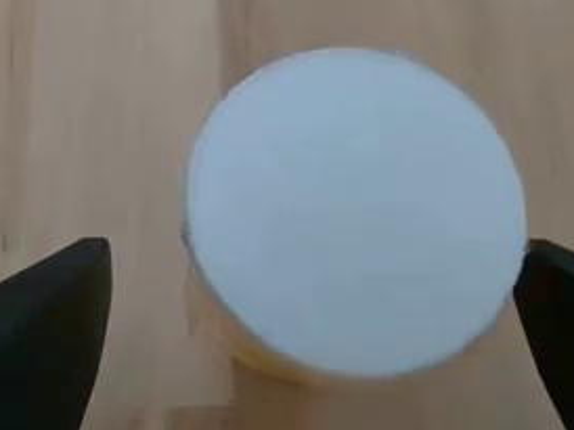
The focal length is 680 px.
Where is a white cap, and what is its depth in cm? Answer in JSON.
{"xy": [357, 210], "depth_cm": 8.6}
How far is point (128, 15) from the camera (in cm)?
17.1
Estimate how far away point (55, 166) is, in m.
0.15
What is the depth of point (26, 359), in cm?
7.5
